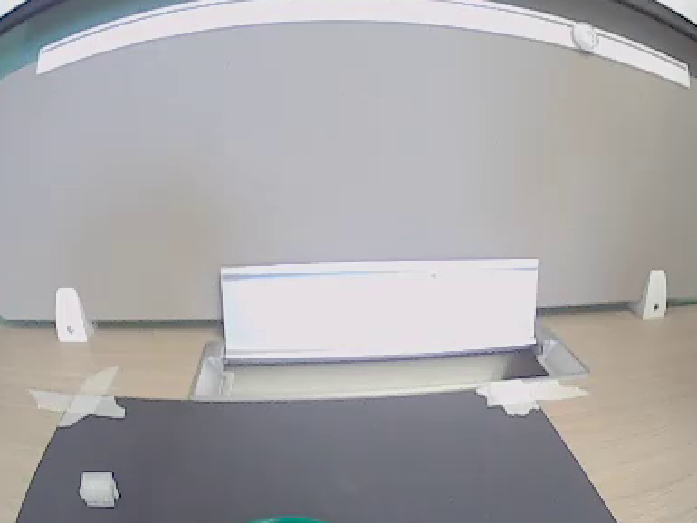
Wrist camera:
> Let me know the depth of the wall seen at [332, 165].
471 mm
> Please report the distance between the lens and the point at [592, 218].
502 mm
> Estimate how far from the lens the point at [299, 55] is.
439 mm
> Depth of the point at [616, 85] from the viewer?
462 mm
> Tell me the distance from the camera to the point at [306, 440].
345 mm
